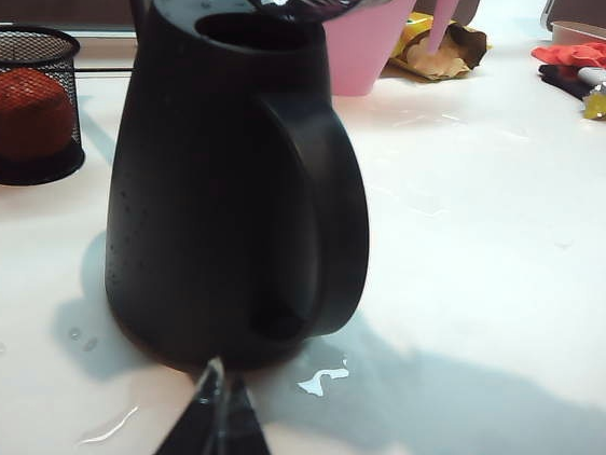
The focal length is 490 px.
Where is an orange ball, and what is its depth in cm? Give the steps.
Location: (25, 110)
Opposite edges: (15, 69), (34, 159)
Size in pixels = sqrt((34 - 15)**2 + (159 - 69)**2) = 92 px
Real size ~ 6.8 cm
Distance = focal length * real size / size in pixels = 490 * 6.8 / 92 = 36.2 cm
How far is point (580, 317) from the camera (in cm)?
33.3
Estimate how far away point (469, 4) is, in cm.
90.4
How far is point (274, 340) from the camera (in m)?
0.230
